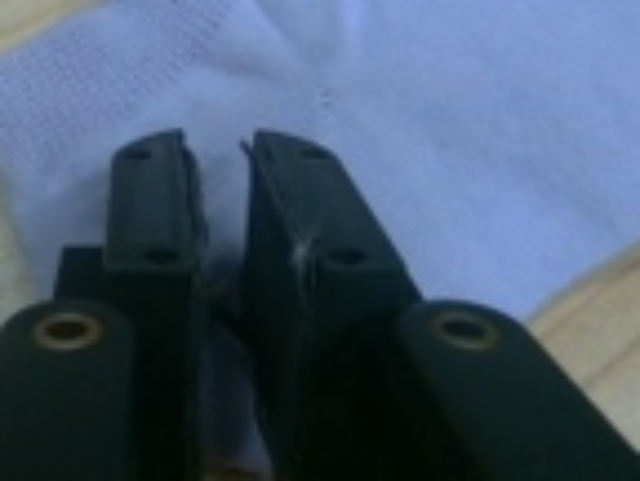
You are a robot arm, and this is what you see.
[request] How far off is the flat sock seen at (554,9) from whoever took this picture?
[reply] 13.3cm.
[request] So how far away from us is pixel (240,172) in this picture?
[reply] It's roughly 10.2cm from the lens.
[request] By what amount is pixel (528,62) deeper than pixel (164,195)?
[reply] 4.6cm farther.
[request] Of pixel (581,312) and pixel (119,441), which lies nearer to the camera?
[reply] Looks like pixel (119,441).
